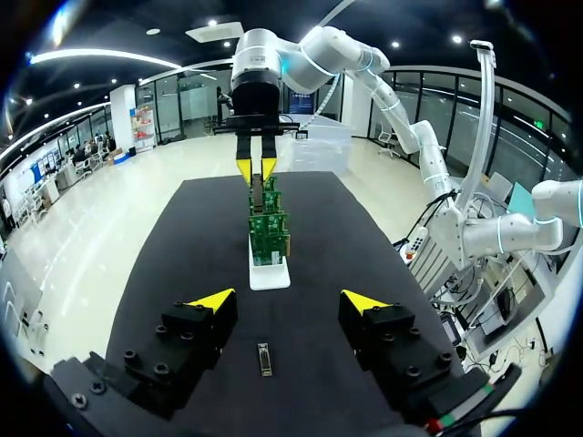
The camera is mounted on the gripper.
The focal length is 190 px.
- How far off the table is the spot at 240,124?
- 28.7 centimetres
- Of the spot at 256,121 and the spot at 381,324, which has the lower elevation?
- The spot at 381,324
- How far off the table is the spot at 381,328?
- 24.6 centimetres
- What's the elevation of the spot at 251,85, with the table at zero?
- 34.6 centimetres
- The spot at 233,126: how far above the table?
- 28.4 centimetres
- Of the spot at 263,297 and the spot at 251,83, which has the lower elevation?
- The spot at 263,297
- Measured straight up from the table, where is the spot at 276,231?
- 11.9 centimetres
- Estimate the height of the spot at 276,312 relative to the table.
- 0.0 centimetres
